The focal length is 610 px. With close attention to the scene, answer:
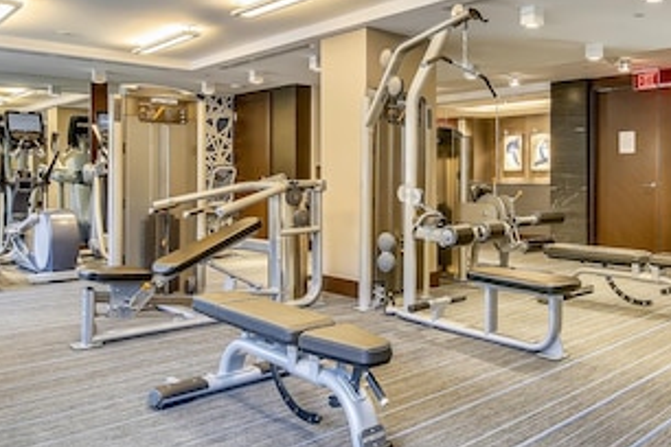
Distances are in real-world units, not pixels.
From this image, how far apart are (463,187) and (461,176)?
11.0 inches

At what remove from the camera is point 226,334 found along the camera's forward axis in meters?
4.66

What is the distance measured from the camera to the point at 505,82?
930 cm

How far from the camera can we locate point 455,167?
7.42 metres

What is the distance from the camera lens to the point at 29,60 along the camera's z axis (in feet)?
28.0

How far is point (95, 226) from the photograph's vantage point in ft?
24.4

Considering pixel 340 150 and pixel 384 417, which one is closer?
pixel 384 417

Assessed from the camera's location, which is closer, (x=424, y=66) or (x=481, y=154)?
(x=424, y=66)

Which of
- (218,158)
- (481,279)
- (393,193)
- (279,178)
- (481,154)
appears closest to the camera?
(481,279)

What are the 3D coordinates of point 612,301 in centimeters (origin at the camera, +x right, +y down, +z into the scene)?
(262, 73, 543)

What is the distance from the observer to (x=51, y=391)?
3.59 m

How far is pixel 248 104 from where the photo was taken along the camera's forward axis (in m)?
11.7

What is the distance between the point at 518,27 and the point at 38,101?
446 inches

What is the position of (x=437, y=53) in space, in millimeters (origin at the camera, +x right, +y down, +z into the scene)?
(780, -1274, 4445)

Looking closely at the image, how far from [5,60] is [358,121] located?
5216 mm

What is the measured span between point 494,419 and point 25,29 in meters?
6.78

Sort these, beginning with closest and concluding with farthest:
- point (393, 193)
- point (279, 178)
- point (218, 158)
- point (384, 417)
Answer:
point (384, 417), point (279, 178), point (393, 193), point (218, 158)

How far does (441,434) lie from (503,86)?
8.04 meters

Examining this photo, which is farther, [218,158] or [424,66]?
[218,158]

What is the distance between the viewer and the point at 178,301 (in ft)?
15.1

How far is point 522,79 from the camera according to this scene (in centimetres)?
911

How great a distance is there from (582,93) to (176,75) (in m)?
6.12

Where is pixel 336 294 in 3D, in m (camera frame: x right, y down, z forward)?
(0.06, 0.70, 6.21)
